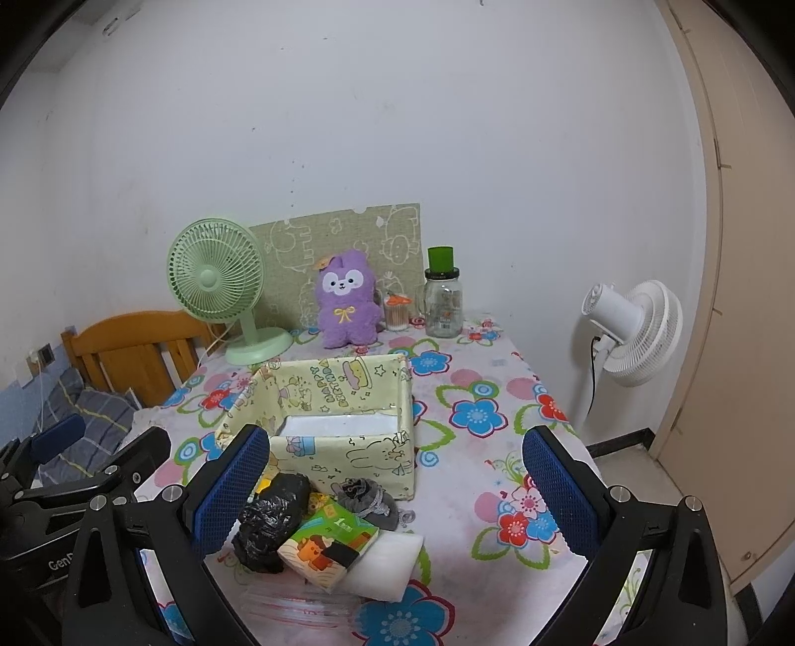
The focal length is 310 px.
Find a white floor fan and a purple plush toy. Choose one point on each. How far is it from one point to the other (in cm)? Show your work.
White floor fan: pixel (631, 330), depth ≈ 57.9 cm
Purple plush toy: pixel (347, 300), depth ≈ 63.1 cm
Offset in the image plane ≈ 67.5 cm
Depth offset = 63.1 - 57.9 = 5.2 cm
Total distance = sqrt(offset in the image plane^2 + depth offset^2) = sqrt(67.5^2 + 5.2^2) = 67.7 cm
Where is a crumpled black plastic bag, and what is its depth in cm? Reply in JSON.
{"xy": [271, 520], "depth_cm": 20.9}
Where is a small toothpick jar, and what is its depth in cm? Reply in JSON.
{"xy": [396, 314], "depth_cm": 68.3}
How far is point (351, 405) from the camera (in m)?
0.405
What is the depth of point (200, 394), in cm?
51.1
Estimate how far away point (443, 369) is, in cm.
52.7
